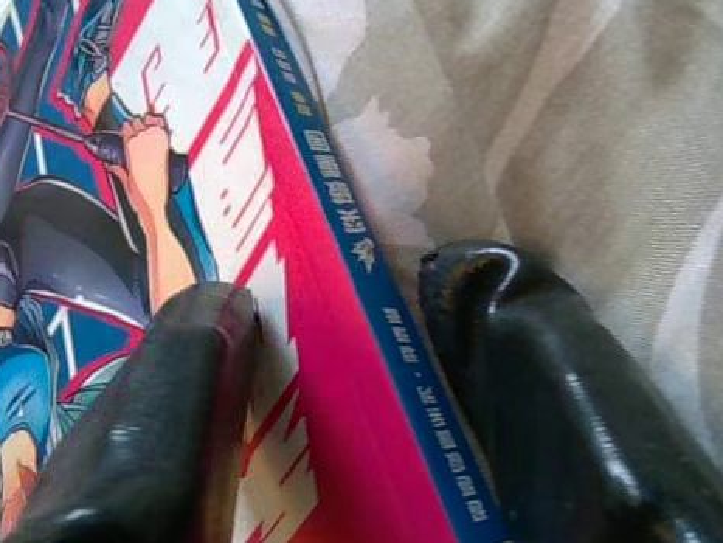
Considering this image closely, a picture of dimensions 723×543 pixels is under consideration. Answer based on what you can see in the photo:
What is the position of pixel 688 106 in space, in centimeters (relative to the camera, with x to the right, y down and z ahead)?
(4.3, -2.2, 8.3)

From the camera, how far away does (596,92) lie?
90 millimetres

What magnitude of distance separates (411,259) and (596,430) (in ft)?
0.130

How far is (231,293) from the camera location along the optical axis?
0.303ft

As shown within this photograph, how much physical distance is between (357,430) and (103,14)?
12.8 centimetres

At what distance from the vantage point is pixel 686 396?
7.6 centimetres

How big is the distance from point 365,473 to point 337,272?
3.0cm

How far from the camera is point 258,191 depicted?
11.3cm

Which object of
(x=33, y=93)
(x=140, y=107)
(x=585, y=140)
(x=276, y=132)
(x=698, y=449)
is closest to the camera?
(x=698, y=449)

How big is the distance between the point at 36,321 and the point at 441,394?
103mm

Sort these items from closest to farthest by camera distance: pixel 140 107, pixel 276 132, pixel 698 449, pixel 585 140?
pixel 698 449 → pixel 585 140 → pixel 276 132 → pixel 140 107

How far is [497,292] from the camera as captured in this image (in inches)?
3.30

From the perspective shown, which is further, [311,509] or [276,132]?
[276,132]

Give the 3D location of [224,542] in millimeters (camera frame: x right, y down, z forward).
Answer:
(-16, 32, 71)

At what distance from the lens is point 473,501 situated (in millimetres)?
80

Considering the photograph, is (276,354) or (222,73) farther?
(222,73)

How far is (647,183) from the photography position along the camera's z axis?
0.276ft

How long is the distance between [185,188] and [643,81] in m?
0.085

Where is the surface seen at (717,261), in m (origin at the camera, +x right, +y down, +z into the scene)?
(0.044, -0.001, 0.078)

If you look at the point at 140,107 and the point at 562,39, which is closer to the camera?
the point at 562,39

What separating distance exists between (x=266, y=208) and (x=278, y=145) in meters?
0.012

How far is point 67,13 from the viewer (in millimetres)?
168

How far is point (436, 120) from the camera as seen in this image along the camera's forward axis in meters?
0.102
